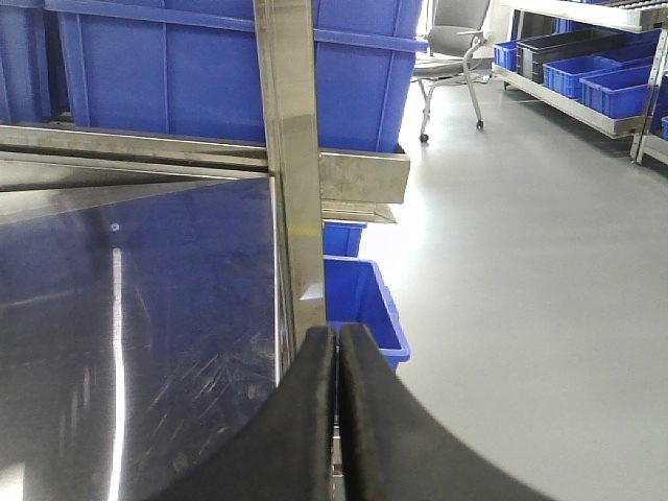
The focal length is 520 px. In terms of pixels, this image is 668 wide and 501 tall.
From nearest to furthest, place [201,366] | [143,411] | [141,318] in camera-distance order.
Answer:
[143,411], [201,366], [141,318]

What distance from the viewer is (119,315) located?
0.392 meters

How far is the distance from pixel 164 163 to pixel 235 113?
0.381ft

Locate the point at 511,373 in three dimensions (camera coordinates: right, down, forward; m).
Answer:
(0.498, 0.378, 1.413)

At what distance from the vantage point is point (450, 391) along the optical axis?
135.6cm

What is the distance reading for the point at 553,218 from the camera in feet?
7.422

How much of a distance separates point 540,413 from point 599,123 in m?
2.257

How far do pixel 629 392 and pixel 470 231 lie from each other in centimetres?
95.3

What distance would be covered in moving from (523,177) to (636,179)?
21.96 inches

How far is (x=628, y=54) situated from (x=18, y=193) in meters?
3.726

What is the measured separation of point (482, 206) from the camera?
2404 millimetres

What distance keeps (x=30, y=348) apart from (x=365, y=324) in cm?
91.3

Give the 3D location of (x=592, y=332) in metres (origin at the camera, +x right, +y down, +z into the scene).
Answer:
(0.791, 0.294, 1.559)

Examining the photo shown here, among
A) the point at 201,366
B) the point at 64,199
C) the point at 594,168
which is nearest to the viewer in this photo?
the point at 201,366

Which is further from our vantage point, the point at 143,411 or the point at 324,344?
the point at 143,411

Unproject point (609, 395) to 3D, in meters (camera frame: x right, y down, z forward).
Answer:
(0.719, 0.413, 1.332)

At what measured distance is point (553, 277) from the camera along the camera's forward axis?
1.844 m

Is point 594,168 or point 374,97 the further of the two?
point 594,168

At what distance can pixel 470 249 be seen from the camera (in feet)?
6.656

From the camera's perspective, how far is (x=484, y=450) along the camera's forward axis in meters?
1.189

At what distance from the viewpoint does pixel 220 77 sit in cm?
67.7

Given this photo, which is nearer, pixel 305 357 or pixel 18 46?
pixel 305 357

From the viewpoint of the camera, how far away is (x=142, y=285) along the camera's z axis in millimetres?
430
